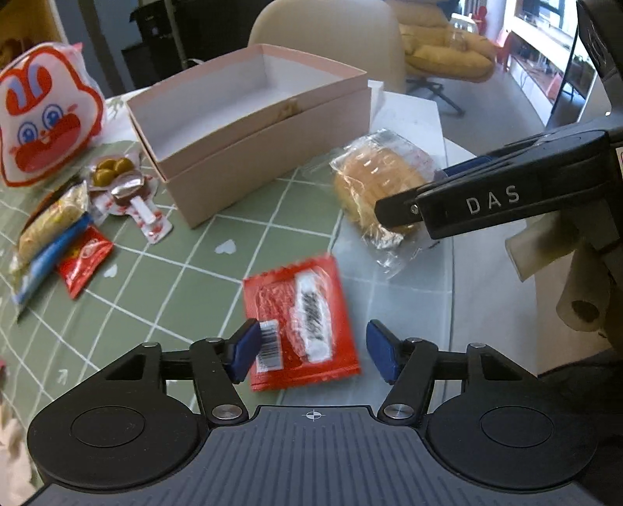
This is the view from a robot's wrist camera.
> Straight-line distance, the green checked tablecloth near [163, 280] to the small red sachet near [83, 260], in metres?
0.099 metres
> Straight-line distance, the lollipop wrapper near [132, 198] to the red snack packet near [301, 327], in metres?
0.212 metres
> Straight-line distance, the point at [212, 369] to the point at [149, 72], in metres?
2.466 metres
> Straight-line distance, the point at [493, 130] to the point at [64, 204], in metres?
2.281 metres
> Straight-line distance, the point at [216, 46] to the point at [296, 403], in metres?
2.398 metres
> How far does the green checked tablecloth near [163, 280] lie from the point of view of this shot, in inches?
7.7 inches
